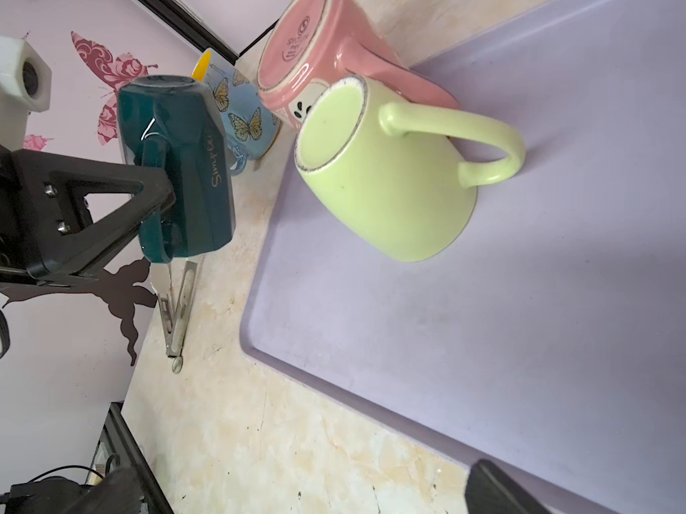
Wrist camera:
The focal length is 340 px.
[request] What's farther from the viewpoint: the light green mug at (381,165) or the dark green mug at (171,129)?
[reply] Depth comparison of the light green mug at (381,165) and the dark green mug at (171,129): the farther is the dark green mug.
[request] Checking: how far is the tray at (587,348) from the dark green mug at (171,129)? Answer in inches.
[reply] The straight-line distance between the tray at (587,348) and the dark green mug at (171,129) is 10.5 in.
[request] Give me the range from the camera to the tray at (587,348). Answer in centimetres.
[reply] The range from the camera to the tray at (587,348) is 16.5 cm.
